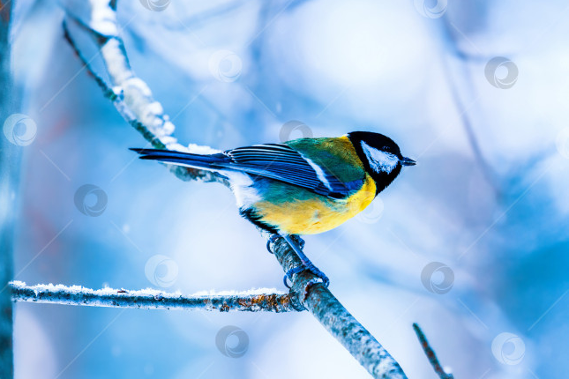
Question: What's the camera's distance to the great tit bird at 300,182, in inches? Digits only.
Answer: 16.8

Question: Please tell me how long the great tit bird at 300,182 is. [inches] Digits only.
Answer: 5.8

